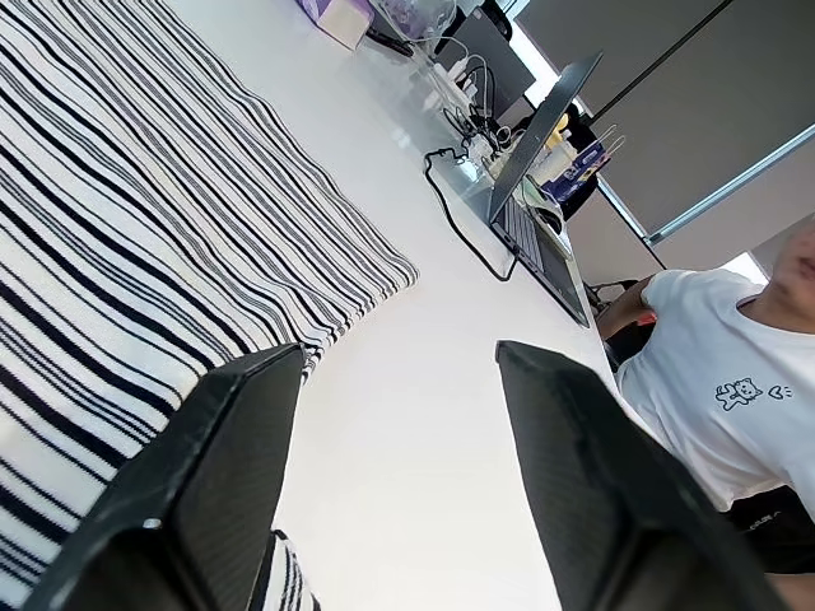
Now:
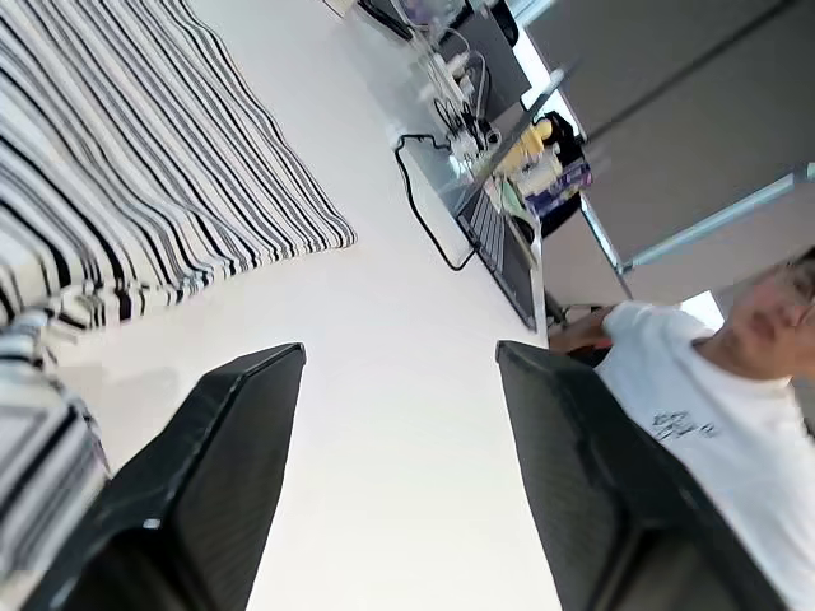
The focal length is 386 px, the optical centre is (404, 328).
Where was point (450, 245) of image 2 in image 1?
[493, 256]
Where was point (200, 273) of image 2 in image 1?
[312, 348]
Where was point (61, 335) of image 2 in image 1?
hidden
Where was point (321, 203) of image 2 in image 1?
[382, 246]
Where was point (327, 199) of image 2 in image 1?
[386, 240]
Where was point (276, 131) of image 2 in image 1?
[332, 185]
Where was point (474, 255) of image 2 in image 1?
[516, 261]
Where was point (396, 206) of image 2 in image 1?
[439, 228]
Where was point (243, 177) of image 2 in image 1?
[317, 239]
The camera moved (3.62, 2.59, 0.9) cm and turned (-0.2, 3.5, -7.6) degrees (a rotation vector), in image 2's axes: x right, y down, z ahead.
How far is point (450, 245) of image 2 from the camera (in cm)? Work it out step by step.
Match in image 1: (493, 256)
Lens distortion: small
Corrected for the turn = (493, 256) rotated by (0.2, -3.5, 7.6) degrees = (477, 266)
Parallax in x = 477 - 450 = 27 px
Pixels from centre = 477 - 404 = 73 px
Depth = (focal length * move right - pixels from centre * move ahead) / parallax = (386 * 3.62 - 73 * 0.9) / 27 = (1397.32 - 65.7) / 27 = 1331.62 / 27 = 49.3 cm
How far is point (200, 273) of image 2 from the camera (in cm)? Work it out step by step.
Match in image 1: (312, 348)
Lens distortion: small
Corrected for the turn = (312, 348) rotated by (0.2, -3.5, 7.6) degrees = (285, 333)
Parallax in x = 285 - 200 = 85 px
Pixels from centre = 285 - 404 = -119 px
Depth = (focal length * move right - pixels from centre * move ahead) / parallax = (386 * 3.62 - (-119) * 0.9) / 85 = (1397.32 - (-107.1)) / 85 = 1504.42 / 85 = 17.7 cm
